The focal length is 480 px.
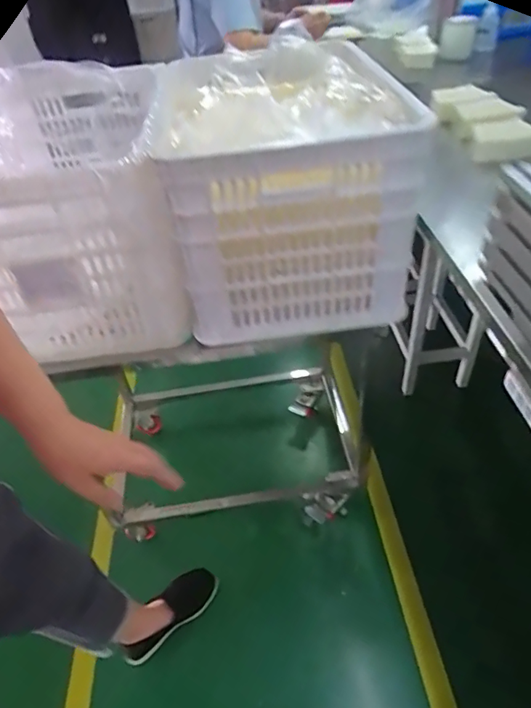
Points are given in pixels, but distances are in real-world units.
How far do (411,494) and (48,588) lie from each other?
3.954 ft

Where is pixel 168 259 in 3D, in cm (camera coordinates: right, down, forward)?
(-13.8, -13.5, 68.4)

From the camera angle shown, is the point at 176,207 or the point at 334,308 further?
the point at 334,308

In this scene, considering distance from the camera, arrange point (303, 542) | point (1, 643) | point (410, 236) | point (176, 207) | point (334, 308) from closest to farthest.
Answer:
1. point (176, 207)
2. point (410, 236)
3. point (334, 308)
4. point (1, 643)
5. point (303, 542)

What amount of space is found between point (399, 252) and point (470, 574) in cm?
127.9

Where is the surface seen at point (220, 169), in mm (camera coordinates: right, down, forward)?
(-54, -225, 585)

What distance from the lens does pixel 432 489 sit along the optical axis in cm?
156.6

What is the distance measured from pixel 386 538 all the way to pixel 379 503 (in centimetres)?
8.3

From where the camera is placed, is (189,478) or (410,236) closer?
(410,236)

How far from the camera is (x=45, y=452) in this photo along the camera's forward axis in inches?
18.06

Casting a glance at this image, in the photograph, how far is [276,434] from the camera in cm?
143.2

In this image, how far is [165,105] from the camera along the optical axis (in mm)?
803

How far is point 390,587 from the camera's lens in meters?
1.111

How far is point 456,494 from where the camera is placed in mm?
1523

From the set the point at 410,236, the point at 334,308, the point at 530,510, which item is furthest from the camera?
the point at 530,510

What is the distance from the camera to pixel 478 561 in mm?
1519

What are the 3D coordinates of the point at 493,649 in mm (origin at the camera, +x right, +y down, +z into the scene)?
(710, 921, 1496)

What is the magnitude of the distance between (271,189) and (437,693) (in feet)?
3.282

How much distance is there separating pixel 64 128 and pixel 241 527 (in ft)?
3.245

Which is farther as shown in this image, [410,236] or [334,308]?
[334,308]

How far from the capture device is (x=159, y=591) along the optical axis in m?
1.106

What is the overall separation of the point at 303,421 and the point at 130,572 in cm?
59.5

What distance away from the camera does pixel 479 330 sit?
131.2cm
